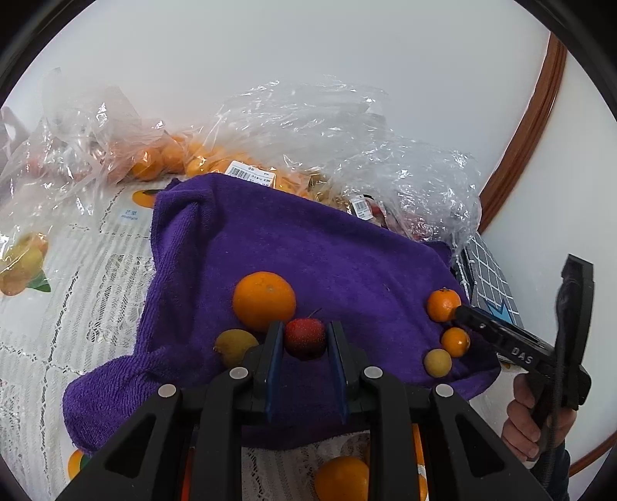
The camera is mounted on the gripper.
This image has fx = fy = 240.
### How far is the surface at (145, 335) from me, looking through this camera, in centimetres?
Depth: 8.5 cm.

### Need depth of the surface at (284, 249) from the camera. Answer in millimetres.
Depth: 225 mm.

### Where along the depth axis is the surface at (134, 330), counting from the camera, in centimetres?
Maybe 11.4 cm.

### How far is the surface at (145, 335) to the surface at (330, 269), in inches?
That's roughly 7.0 in.

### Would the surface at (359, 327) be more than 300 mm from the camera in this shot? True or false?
false

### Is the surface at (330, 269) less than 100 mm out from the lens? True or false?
false

